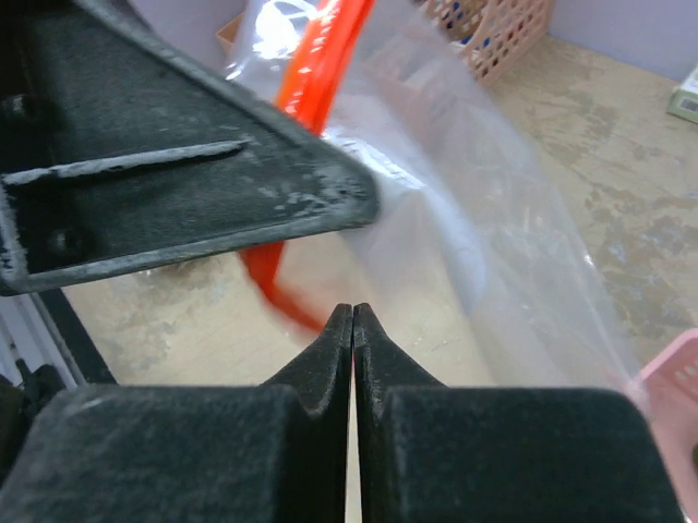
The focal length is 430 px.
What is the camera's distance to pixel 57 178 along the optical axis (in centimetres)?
8.8

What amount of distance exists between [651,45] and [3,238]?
649 mm

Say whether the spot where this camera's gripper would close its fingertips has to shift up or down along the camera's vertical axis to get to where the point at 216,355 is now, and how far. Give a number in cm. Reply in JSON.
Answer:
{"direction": "down", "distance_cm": 8.0}

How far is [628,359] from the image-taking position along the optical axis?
0.371m

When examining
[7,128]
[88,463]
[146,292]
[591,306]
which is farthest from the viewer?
[146,292]

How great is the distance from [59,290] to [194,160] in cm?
58.3

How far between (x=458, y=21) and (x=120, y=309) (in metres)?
0.573

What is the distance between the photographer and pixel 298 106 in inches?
4.14

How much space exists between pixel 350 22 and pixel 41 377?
21.97 inches

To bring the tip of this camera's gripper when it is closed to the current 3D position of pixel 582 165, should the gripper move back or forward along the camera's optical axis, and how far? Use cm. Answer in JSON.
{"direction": "forward", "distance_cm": 32.5}

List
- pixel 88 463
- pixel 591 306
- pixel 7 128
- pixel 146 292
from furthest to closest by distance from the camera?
pixel 146 292 > pixel 591 306 > pixel 7 128 > pixel 88 463

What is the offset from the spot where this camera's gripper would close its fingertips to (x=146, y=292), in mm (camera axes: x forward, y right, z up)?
(374, -257, -15)

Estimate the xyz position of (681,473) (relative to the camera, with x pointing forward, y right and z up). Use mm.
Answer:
(326, 250, -159)

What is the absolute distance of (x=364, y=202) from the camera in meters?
0.102

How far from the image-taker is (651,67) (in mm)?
519

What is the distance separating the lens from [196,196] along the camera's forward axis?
0.100 m

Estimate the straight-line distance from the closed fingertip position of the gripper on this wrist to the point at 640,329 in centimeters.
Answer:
35.1

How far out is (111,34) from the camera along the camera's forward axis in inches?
3.68

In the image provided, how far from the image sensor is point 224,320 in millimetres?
481

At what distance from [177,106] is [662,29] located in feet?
1.972

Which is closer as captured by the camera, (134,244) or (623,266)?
(134,244)

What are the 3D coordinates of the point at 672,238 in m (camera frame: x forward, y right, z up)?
(0.416, 0.311, 0.029)

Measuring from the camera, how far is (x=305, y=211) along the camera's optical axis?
0.101 m

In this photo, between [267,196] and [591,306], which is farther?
[591,306]

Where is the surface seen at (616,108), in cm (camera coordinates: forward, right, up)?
(50.1, 30.8, 18.8)

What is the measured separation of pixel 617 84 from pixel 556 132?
0.104 meters
